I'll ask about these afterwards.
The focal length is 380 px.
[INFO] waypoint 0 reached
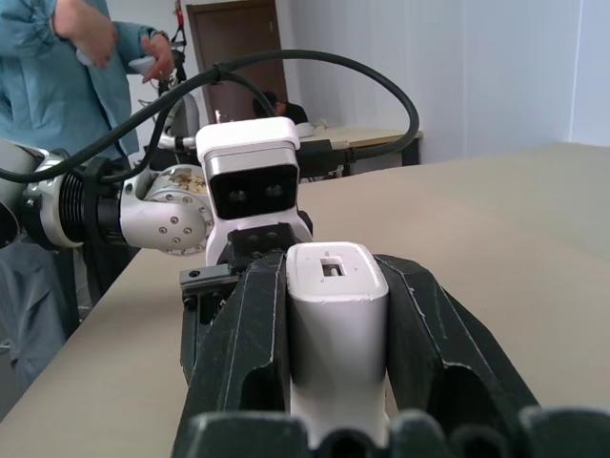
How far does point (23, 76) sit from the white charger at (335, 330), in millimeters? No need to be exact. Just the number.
1072
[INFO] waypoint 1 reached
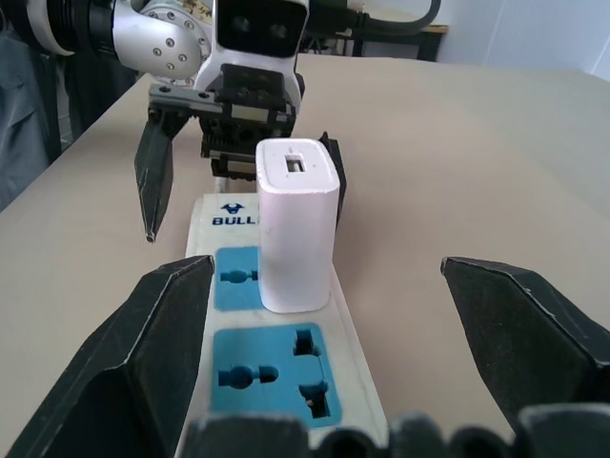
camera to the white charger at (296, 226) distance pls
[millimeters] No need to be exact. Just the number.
114
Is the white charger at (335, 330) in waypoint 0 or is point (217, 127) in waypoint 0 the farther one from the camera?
point (217, 127) in waypoint 0
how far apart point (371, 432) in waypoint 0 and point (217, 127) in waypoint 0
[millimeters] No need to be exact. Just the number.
148
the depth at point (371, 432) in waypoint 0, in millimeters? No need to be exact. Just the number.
87
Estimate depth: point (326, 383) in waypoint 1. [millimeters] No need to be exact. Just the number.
111
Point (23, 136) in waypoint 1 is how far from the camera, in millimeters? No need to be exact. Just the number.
819
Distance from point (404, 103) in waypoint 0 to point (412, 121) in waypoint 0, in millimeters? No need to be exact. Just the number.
12
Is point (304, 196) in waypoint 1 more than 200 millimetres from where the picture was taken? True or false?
false
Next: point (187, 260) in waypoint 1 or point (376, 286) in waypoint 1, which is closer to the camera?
point (187, 260) in waypoint 1
